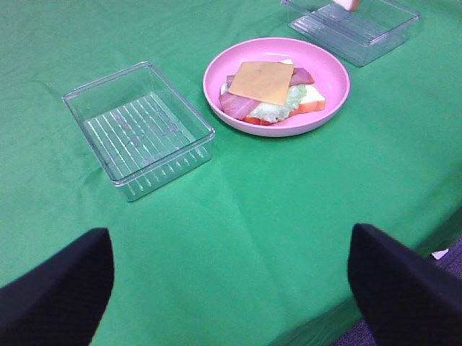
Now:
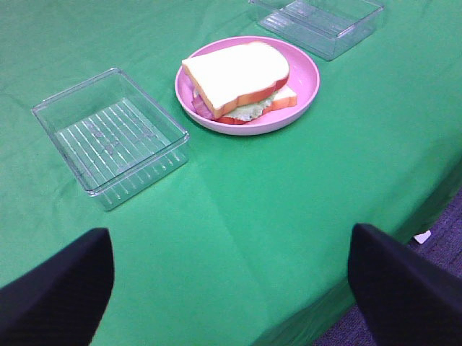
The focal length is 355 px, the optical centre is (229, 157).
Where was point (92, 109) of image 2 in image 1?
[120, 100]
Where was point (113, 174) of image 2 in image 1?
[138, 166]
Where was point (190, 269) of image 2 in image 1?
[209, 266]
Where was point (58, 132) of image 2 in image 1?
[86, 121]
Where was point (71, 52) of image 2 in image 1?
[102, 43]
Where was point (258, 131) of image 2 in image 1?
[284, 133]
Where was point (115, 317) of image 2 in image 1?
[132, 307]
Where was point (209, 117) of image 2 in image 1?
[235, 115]
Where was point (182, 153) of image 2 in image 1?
[207, 150]
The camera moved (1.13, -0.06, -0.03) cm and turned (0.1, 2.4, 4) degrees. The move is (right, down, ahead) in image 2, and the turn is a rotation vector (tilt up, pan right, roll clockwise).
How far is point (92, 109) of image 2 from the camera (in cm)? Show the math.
Match in image 1: (120, 100)
Lens distortion: small
Corrected for the turn = (120, 100) rotated by (-0.1, -2.4, -4) degrees = (100, 108)
Shift in x = 100 − 92 = 8 px, too small to triangulate
Depth ≈ 53.3 cm
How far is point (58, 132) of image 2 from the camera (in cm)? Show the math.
Match in image 1: (86, 121)
Lens distortion: small
Corrected for the turn = (86, 121) rotated by (-0.1, -2.4, -4) degrees = (66, 132)
Shift in x = 66 − 58 = 8 px, too small to triangulate
Depth ≈ 51.5 cm
